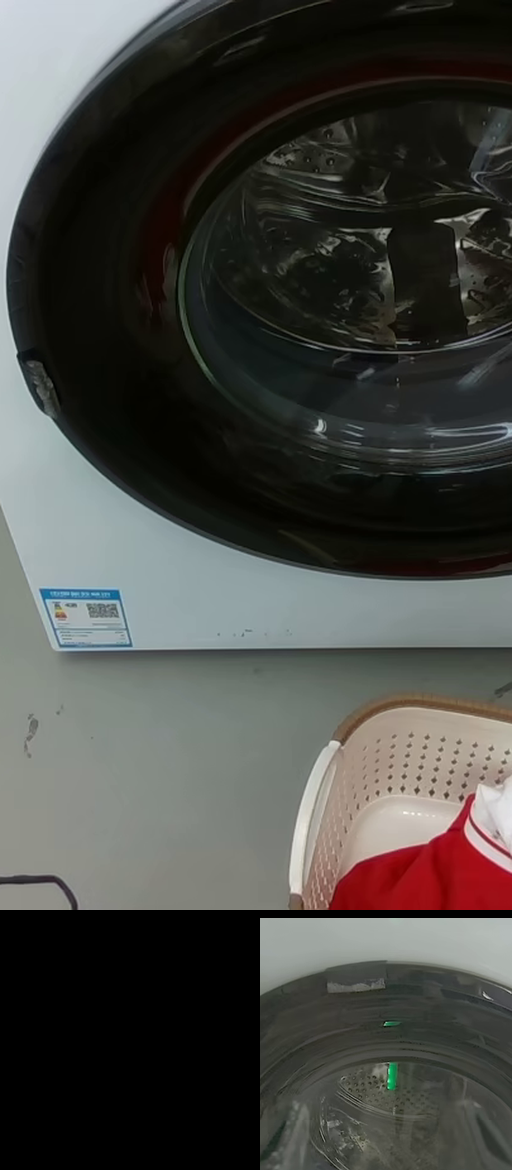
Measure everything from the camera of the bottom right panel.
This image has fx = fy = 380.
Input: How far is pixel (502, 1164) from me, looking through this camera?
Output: 7.5 centimeters.
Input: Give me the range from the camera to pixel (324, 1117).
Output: 46.9 centimeters.
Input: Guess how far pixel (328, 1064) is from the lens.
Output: 36.5 centimeters.
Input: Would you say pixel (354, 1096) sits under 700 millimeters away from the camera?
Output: Yes.
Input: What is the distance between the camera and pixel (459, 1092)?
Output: 40.5 centimeters.
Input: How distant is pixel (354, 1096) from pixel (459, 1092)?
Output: 12.7 centimeters.
